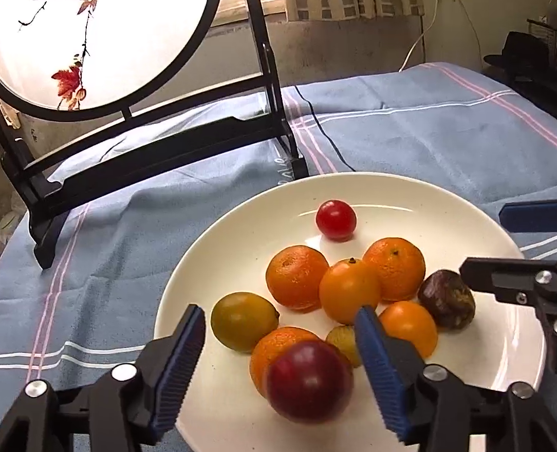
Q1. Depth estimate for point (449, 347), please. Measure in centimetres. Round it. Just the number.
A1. 17

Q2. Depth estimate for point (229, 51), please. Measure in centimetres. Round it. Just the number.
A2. 89

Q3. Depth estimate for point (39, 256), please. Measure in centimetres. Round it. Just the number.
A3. 31

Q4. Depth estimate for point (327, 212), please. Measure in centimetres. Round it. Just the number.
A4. 24

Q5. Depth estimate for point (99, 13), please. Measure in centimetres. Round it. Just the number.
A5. 24

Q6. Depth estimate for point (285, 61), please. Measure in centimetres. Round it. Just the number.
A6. 95

